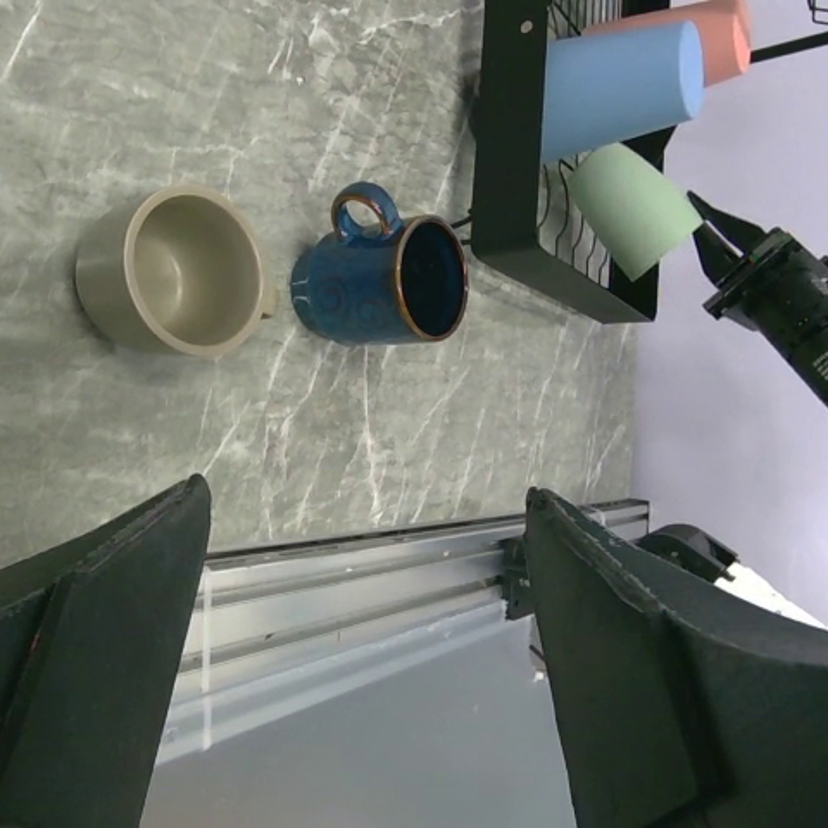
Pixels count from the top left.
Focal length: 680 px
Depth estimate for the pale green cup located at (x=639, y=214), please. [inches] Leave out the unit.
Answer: 21.4
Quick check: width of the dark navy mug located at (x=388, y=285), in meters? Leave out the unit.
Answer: 0.086
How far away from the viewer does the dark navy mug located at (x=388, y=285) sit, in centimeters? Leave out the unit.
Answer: 32.3
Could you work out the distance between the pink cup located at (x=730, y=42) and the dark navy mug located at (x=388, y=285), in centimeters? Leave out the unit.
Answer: 42.2
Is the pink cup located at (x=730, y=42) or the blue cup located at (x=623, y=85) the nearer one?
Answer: blue cup
